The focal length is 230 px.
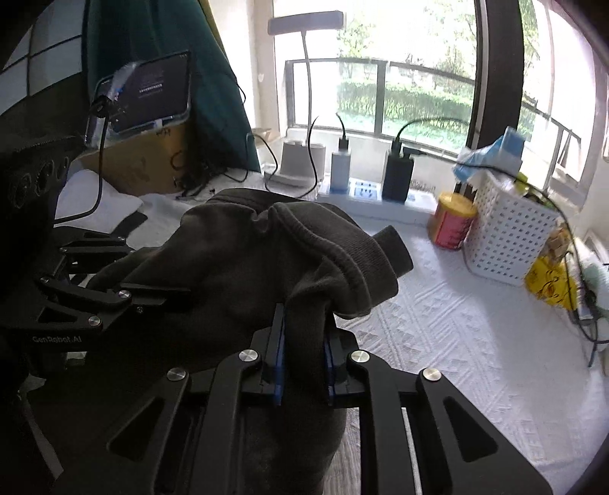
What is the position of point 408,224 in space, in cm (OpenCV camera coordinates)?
(15.3, -4.0, 31.4)

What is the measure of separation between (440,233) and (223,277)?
0.863 feet

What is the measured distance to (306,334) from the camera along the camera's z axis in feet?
0.306

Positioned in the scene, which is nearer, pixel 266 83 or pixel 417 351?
pixel 417 351

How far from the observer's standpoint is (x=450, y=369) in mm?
153

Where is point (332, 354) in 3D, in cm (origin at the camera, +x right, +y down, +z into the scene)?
(1.1, 3.8, 8.0)

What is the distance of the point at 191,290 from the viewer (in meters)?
0.133

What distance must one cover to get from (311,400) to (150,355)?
10.2 centimetres

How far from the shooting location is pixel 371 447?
40 mm

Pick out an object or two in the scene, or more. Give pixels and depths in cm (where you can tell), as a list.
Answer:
- white cloth (456,324): 18.7 cm
- dark garment (244,266): 14.4 cm
- yellow-lidded red tin (451,220): 24.6 cm
- white perforated plastic basket (509,244)

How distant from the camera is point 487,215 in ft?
0.665

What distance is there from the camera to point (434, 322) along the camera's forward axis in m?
0.192

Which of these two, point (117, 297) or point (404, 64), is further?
point (404, 64)

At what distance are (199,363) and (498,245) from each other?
30.5 centimetres

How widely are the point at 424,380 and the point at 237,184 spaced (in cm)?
42.2

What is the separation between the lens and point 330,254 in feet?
0.339

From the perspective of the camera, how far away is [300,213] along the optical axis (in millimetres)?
129
